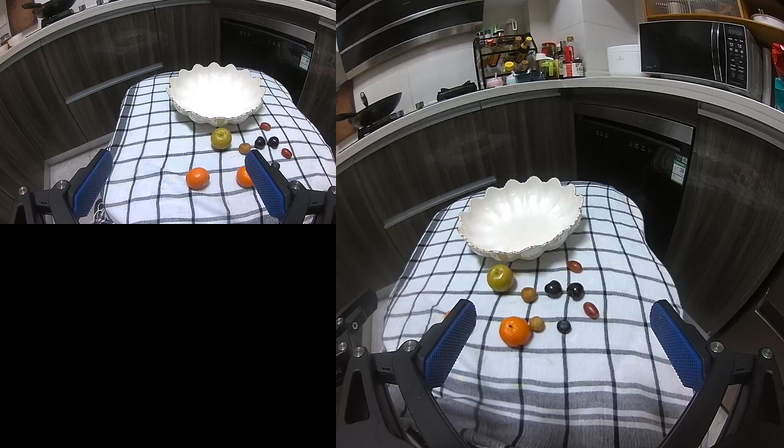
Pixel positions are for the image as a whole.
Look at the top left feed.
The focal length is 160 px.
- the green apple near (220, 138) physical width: 4.7 centimeters
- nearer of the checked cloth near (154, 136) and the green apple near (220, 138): The green apple
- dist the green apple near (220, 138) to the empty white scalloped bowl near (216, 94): 21.7 centimeters
